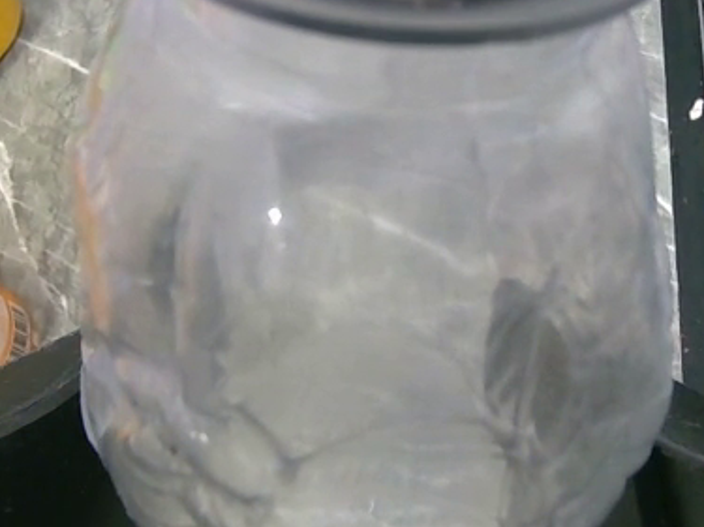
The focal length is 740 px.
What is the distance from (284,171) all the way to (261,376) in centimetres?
1.9

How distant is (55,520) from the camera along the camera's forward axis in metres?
0.081

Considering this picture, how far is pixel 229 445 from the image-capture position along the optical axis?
0.234 feet

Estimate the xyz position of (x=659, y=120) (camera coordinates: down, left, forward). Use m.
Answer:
(-0.079, -0.170, 0.394)

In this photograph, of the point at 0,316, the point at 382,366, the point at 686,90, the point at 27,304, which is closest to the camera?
the point at 382,366

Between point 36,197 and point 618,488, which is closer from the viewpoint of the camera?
point 618,488

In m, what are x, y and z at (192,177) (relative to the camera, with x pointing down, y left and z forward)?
(-0.009, 0.016, 0.073)

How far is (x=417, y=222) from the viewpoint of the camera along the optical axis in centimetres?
6.9

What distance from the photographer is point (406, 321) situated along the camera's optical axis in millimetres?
68

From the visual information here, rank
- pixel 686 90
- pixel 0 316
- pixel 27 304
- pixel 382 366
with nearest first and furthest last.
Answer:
pixel 382 366 → pixel 0 316 → pixel 27 304 → pixel 686 90

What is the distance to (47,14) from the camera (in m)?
0.412

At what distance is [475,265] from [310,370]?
0.71 inches

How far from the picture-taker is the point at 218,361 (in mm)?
71

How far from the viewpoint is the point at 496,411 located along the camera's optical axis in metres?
0.069

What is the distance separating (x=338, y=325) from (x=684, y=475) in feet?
0.109

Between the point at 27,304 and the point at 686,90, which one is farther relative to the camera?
the point at 686,90

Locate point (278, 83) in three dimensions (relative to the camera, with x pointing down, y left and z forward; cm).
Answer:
(-1.8, 0.7, 7.2)

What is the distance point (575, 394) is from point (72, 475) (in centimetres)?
5.5

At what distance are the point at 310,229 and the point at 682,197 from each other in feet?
1.198

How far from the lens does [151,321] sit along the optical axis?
7.5 centimetres

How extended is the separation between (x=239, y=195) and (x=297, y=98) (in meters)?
0.011

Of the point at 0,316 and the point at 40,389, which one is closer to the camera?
the point at 40,389

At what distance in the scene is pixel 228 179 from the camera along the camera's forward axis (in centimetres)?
7.2
